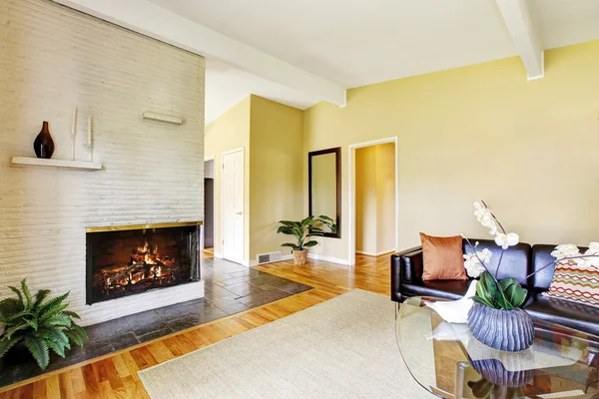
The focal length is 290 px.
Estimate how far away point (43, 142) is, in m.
2.336
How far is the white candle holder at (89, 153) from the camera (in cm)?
263.1
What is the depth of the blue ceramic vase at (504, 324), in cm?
135.6
